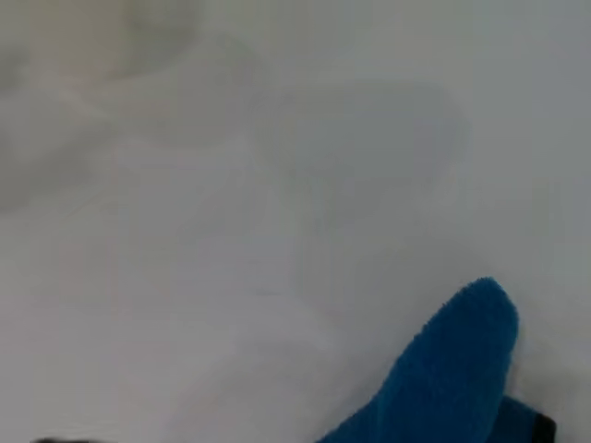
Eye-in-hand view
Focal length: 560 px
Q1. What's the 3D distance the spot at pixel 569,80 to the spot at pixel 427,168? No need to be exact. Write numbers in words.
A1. nine centimetres

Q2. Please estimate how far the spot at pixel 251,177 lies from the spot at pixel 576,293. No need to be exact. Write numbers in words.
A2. sixteen centimetres

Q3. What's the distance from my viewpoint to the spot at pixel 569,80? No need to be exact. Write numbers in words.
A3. twenty-nine centimetres

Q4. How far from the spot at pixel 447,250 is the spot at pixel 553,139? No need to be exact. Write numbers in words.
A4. eight centimetres

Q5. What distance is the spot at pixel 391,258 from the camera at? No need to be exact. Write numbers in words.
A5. twenty-six centimetres

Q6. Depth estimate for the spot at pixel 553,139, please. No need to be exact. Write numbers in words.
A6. twenty-eight centimetres

